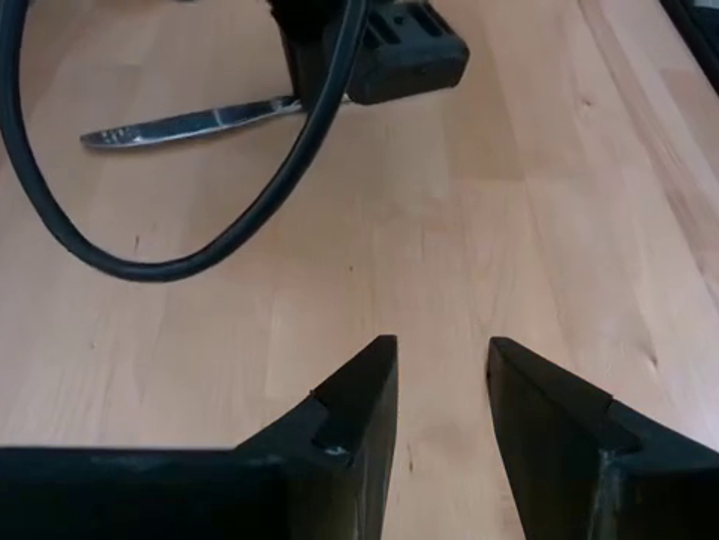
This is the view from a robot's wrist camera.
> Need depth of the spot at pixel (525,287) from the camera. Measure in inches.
9.6 in
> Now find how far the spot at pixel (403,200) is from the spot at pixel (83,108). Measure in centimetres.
18.6 cm
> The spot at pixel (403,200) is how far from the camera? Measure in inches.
10.5 in
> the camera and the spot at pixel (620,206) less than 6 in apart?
No
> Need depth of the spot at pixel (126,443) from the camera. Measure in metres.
0.185 m
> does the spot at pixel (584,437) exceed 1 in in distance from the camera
Yes
